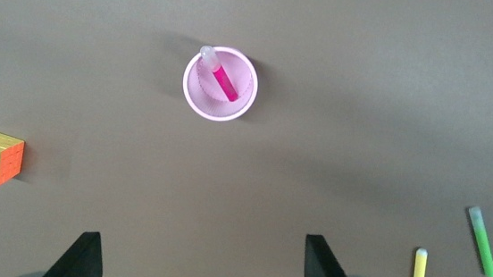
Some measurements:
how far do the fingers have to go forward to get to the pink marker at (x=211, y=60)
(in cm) That'd be 25.0 cm.
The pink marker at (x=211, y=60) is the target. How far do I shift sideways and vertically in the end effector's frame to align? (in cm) It's 0.6 cm left and 11.5 cm up.
